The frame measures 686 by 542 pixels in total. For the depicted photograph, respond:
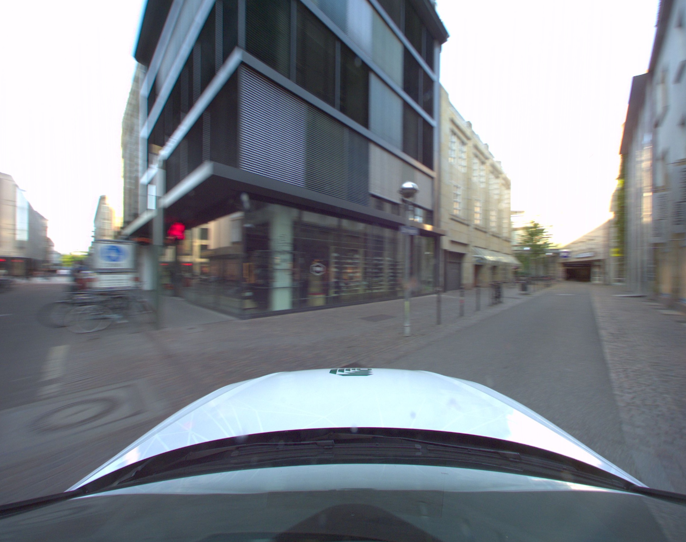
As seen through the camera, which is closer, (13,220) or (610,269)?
(610,269)

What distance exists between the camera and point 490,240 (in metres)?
25.9

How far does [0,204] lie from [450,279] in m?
70.7

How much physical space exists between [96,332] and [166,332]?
171cm

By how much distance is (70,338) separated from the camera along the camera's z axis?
5.75m

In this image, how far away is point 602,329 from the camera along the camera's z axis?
6.49 m

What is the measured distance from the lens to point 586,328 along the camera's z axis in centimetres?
669

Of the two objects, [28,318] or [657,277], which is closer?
[28,318]

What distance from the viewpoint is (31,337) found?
19.8ft

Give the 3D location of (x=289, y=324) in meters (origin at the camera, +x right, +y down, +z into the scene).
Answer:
(-1.47, 1.44, 7.06)

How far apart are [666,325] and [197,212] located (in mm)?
15833

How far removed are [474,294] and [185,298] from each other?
16.8m

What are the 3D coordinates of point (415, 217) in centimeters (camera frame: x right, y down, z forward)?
(420, -304, 1495)

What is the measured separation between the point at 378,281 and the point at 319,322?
20.1 ft

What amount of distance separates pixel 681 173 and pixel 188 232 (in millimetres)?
18416

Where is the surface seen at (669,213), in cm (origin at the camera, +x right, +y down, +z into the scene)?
(1076, -186, 833)

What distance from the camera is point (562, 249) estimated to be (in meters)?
42.1

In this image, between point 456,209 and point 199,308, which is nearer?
point 199,308

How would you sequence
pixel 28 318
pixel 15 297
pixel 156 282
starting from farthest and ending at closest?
pixel 15 297, pixel 28 318, pixel 156 282

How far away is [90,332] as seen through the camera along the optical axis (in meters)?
6.16

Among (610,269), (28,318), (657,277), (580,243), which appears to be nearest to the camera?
(28,318)

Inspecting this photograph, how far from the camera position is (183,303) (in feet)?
37.2

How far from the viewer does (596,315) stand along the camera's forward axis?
28.4 feet
